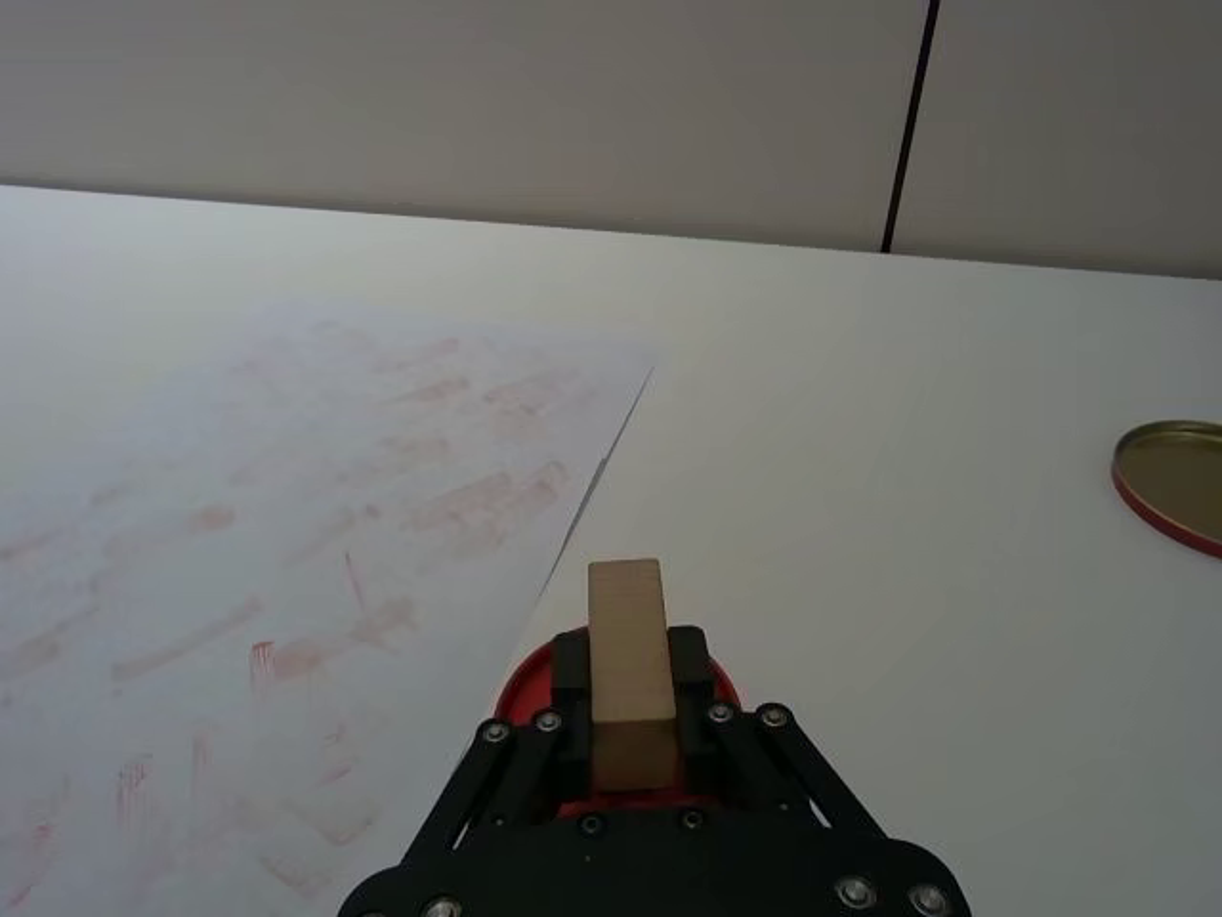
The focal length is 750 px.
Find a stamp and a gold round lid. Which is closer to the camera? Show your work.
Stamp: pixel (627, 648), depth ~ 16.9 cm
Gold round lid: pixel (1175, 482), depth ~ 25.2 cm
Comparison: 16.9 < 25.2
Answer: stamp
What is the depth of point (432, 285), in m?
0.38
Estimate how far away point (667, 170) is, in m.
0.40
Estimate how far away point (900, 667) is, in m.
0.21
